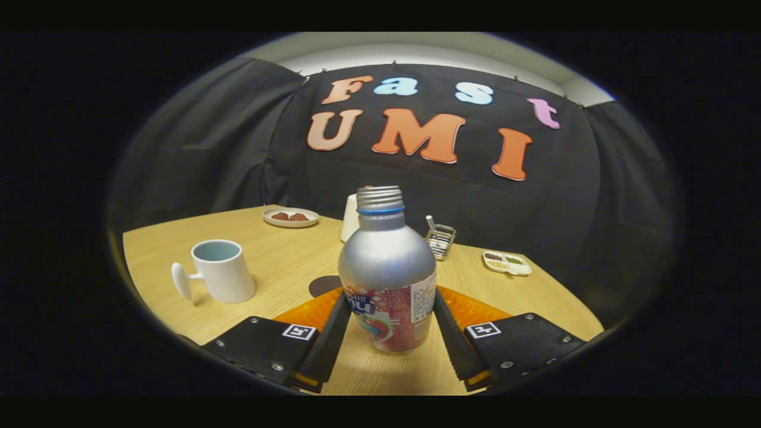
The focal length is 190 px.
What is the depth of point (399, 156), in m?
0.774
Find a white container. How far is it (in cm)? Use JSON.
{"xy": [349, 218], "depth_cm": 53.5}
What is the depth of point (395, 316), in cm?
10.9
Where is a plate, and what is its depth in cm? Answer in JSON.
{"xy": [291, 217], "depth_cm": 64.2}
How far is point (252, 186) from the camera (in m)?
0.896
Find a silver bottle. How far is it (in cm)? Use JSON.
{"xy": [387, 273], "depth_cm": 10.0}
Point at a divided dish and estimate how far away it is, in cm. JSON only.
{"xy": [507, 263], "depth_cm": 53.8}
